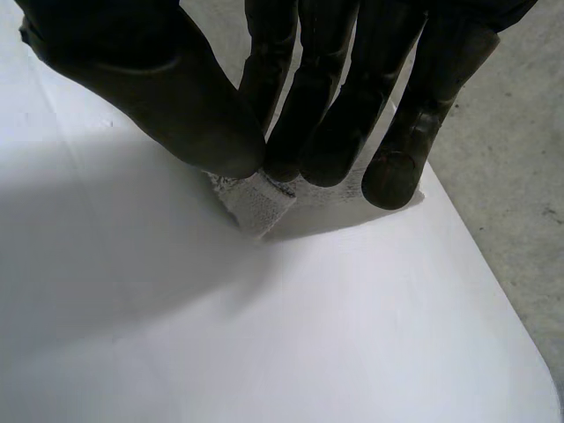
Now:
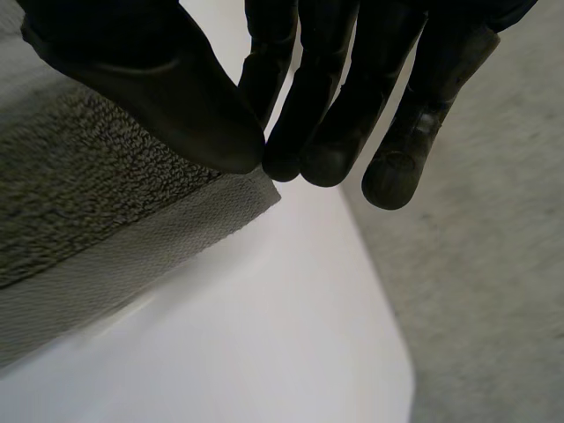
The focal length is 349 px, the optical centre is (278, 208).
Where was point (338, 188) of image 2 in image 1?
[445, 192]
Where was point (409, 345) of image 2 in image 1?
[543, 351]
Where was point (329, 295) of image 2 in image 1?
[465, 294]
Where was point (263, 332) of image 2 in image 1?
[428, 325]
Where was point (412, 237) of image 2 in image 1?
[534, 235]
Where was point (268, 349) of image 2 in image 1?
[435, 341]
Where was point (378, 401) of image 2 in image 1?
[531, 406]
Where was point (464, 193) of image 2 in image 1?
out of view
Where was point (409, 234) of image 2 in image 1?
[530, 232]
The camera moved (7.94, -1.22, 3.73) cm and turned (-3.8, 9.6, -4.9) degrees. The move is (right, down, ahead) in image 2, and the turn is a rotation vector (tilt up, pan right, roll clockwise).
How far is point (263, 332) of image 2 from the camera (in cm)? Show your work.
Same point in image 1: (428, 325)
Lens distortion: small
Without the rotation = (428, 325) rotated by (3.8, -9.6, 4.9) degrees = (352, 303)
Disparity in x = 352 - 263 = 89 px
Pixels from centre = 352 - 278 = 74 px
Depth = (focal length * move right - pixels from centre * move ahead) / disparity = (349 * 7.94 - 74 * 3.73) / 89 = (2771.06 - 276.02) / 89 = 2495.04 / 89 = 28.0 cm
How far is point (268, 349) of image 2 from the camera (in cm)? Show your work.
Same point in image 1: (435, 341)
Lens distortion: small
Without the rotation = (435, 341) rotated by (3.8, -9.6, 4.9) degrees = (357, 318)
Disparity in x = 357 - 268 = 89 px
Pixels from centre = 357 - 278 = 79 px
Depth = (focal length * move right - pixels from centre * move ahead) / disparity = (349 * 7.94 - 79 * 3.73) / 89 = (2771.06 - 294.67) / 89 = 2476.39 / 89 = 27.8 cm
